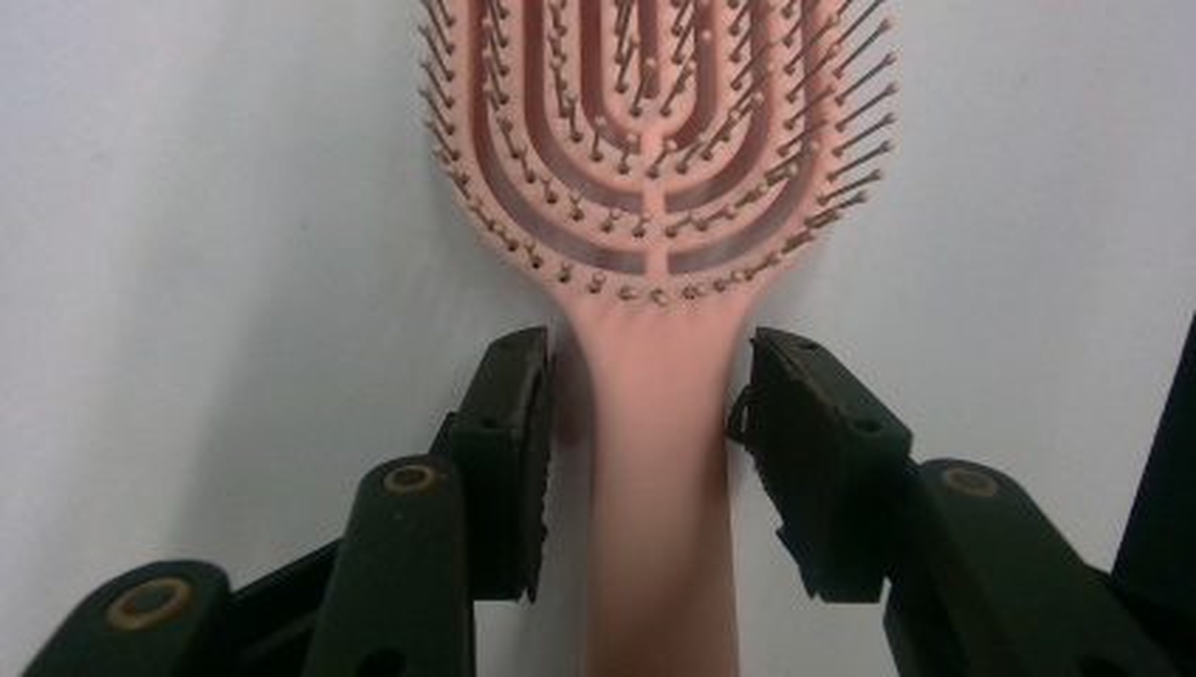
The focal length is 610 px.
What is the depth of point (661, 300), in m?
0.083
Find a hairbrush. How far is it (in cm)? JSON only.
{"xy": [658, 128], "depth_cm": 8.5}
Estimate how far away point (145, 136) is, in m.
0.114
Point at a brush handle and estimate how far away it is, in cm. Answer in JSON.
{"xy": [661, 571], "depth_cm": 8.1}
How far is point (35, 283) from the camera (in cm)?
11.5
